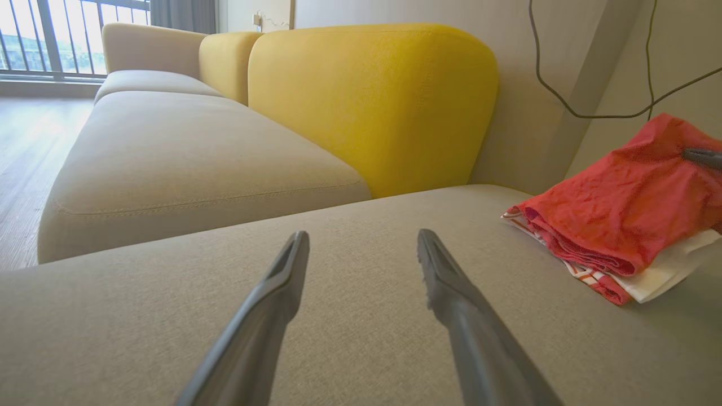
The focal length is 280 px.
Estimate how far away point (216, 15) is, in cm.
274.7
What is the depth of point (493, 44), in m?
0.703
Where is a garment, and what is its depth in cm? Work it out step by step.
Pixel: (620, 209)
Endpoints: (602, 157), (660, 251)
Size in the image = √((660 − 602)² + (251 − 157)²) = 110 px
Actual size ≈ 12.8 cm
Depth = focal length × actual size ÷ size in the image = 280 × 12.8 ÷ 110 = 32.6 cm
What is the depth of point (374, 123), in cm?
65.9
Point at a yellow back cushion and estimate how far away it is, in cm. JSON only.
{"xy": [366, 101], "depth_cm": 67.0}
